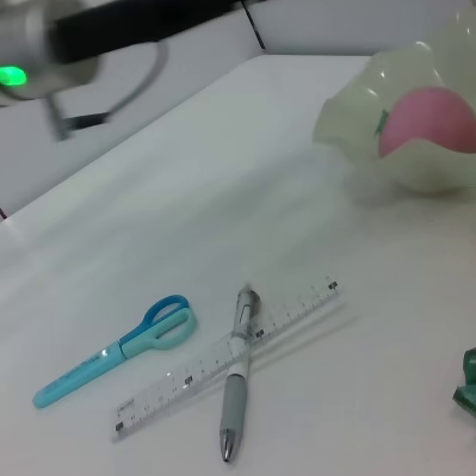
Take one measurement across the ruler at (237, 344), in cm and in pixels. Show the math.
Real size ≈ 15.6 cm
Endpoints: (113, 427), (333, 281)
Apparent size = √((333 - 113)² + (427 - 281)²) = 264 px
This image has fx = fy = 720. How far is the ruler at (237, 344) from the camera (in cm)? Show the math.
Depth = focal length · real size / apparent size = 720 · 15.6 / 264 = 42.5 cm
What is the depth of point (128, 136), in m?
0.920
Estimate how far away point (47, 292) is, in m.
0.637
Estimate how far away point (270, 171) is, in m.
0.635
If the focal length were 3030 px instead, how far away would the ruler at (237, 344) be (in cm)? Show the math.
Depth = focal length · real size / apparent size = 3030 · 15.6 / 264 = 179.0 cm
